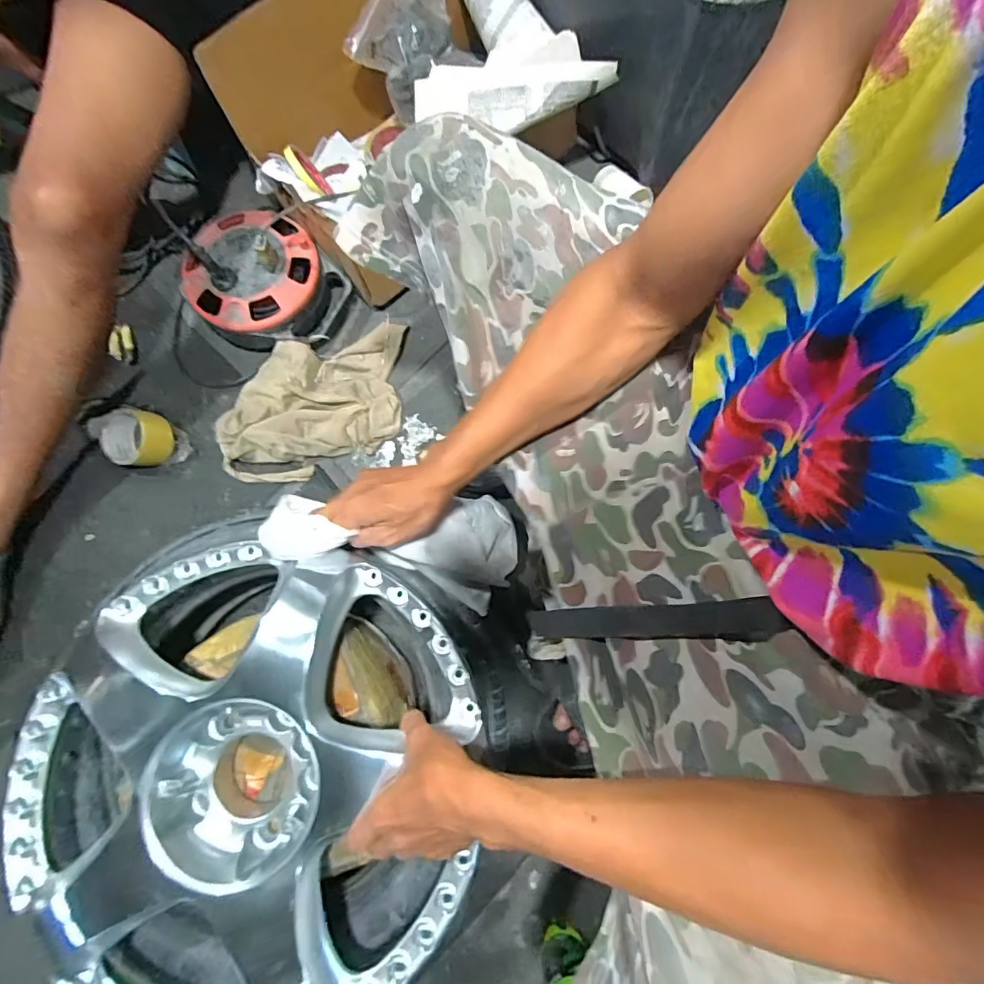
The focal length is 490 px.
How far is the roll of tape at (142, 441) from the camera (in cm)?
74.1
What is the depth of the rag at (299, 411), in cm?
74.9
